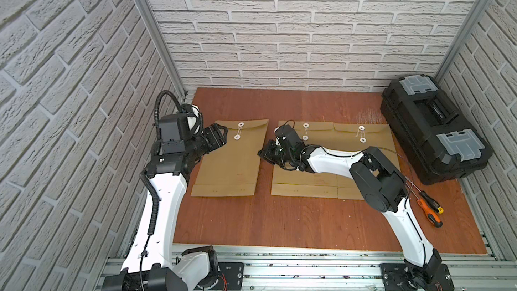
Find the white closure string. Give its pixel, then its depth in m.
(361, 128), 1.096 m
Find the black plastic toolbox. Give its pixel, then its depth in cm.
(419, 115), 93.9 cm
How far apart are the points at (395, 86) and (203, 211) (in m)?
0.852
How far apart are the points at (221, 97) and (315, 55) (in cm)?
47.6
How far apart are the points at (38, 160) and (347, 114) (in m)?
1.004
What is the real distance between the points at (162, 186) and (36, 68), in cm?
37.5
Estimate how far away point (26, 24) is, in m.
0.520
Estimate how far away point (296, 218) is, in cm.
86.7
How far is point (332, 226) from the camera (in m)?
0.852
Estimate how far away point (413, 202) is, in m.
0.905
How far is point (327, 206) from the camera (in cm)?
89.8
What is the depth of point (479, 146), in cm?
83.8
